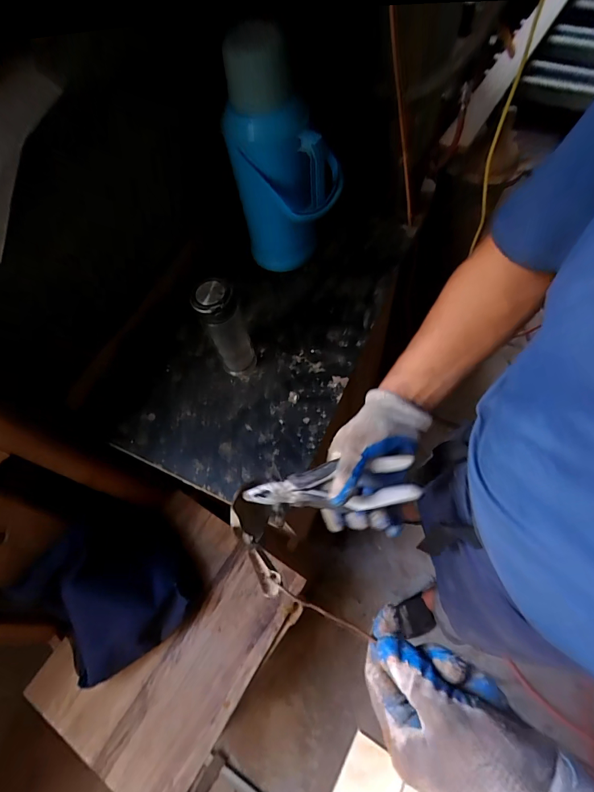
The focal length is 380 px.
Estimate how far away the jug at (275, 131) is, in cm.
64.6
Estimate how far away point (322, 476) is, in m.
0.416
